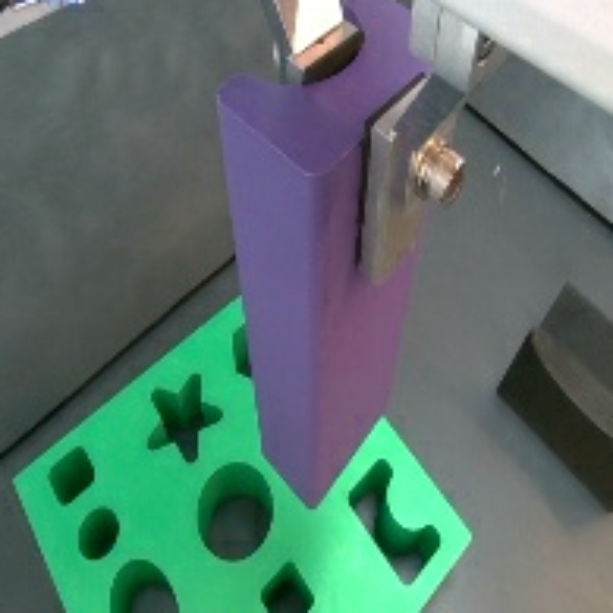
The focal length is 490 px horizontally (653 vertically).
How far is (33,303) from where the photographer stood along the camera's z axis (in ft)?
1.260

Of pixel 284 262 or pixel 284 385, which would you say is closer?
pixel 284 262

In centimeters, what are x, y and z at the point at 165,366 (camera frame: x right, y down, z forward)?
(-11.0, 3.5, 38.7)

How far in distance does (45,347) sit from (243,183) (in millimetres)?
328

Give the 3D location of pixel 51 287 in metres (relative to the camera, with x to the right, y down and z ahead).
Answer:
(-0.200, -0.011, 0.390)

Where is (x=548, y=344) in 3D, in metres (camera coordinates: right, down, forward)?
(0.232, 0.027, 0.462)

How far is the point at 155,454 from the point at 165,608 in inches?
3.27

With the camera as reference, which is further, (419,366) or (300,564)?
(419,366)

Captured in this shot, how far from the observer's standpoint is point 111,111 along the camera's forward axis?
383mm

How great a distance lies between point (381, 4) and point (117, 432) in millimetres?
297

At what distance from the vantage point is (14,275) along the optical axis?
1.218 feet

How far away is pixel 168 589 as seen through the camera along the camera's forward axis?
1.168 ft

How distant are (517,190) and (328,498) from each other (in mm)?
376

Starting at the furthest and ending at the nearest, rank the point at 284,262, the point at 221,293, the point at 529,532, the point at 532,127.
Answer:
the point at 532,127 → the point at 221,293 → the point at 529,532 → the point at 284,262

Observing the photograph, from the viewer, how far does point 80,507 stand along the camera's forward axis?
0.336 meters

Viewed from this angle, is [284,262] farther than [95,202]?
No

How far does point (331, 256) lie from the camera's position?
0.134 metres

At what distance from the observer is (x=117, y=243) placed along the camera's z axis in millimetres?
414

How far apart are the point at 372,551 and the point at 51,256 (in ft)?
0.957

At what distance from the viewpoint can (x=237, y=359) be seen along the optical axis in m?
0.419

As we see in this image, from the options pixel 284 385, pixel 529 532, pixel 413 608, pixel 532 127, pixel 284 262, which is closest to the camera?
pixel 284 262

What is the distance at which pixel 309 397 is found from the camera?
175 mm
